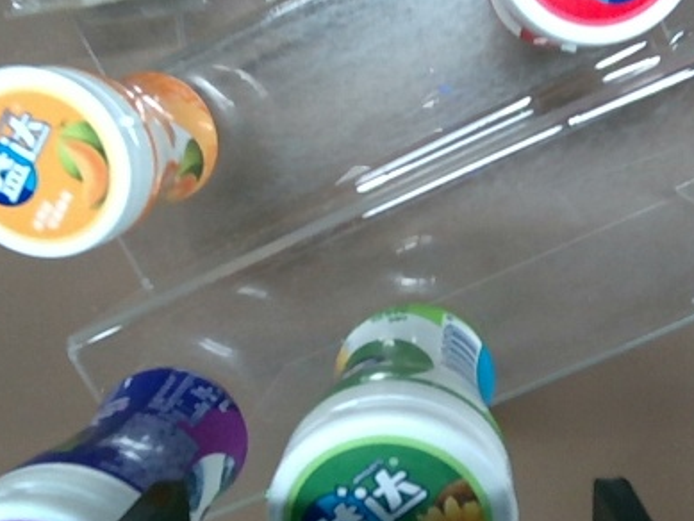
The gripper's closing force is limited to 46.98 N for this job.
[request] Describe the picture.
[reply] Four colourful plastic containers with white-rimmed lids sit on or around clear trays over a brown surface, with dark gripper tips at the bottom edge.
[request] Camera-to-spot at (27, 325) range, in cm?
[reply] 41.9 centimetres.
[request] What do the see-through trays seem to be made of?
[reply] They seem to be made of clear plastic.
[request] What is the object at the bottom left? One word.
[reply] Bottle
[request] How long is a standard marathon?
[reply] A standard marathon is about 42.195 kilometres long.
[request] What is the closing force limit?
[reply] The closing force limit is 46.98 N.
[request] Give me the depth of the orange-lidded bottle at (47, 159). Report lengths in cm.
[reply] 20.6 centimetres.
